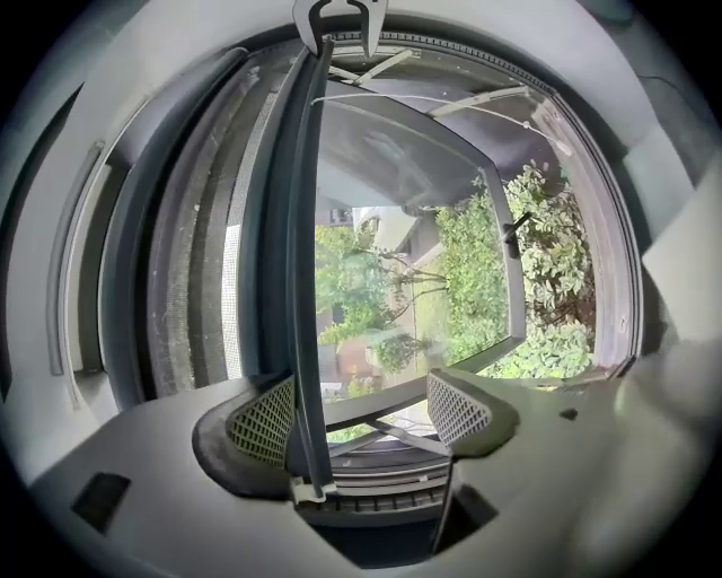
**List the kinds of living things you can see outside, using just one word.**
Plants

**Can you tell how far the surface at column 305, row 261 is from the camera in millimetres?**
It's 96 mm away.

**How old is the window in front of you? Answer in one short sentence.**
I can't tell the window's age from this photo.

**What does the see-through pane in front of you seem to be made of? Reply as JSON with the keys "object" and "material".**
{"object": "pane", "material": "glass"}

